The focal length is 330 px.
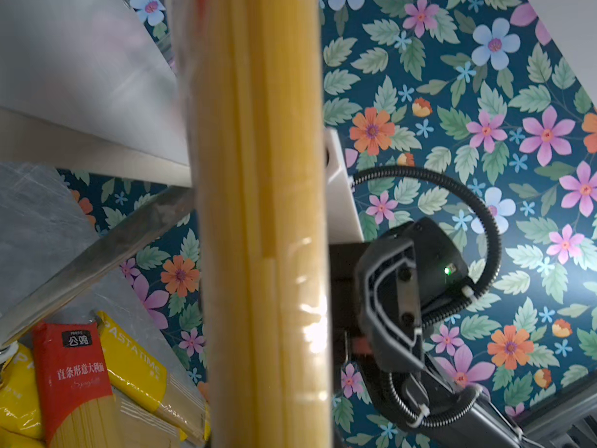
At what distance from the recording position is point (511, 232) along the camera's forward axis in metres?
0.680

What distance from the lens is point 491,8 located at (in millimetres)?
647

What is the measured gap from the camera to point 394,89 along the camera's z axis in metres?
0.664

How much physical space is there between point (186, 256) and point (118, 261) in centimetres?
44.3

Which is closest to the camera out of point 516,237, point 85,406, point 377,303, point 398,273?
point 377,303

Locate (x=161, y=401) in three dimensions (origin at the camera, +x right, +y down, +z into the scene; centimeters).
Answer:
(-22.5, 27.0, 52.1)

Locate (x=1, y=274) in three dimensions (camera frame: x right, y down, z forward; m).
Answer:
(-0.401, 0.064, 0.415)

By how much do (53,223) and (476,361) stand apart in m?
0.860

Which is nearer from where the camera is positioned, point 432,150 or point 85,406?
point 85,406

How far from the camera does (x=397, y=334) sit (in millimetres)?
160

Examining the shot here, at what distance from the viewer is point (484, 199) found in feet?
2.218

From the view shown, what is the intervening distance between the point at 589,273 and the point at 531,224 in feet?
0.475

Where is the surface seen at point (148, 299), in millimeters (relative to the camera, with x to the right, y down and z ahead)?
(-346, 161, 728)

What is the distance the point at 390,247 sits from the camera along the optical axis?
171 mm

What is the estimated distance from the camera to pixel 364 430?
736 millimetres

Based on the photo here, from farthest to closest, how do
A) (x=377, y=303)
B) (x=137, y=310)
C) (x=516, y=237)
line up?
(x=516, y=237)
(x=137, y=310)
(x=377, y=303)

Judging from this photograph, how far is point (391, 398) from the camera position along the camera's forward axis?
0.910 ft

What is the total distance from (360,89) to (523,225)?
40.9cm

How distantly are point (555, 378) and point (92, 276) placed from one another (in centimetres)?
86.3

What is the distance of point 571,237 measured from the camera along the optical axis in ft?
2.223

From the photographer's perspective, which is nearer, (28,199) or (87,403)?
(87,403)

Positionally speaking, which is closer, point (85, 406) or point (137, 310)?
point (85, 406)

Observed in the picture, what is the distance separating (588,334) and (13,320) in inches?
37.25
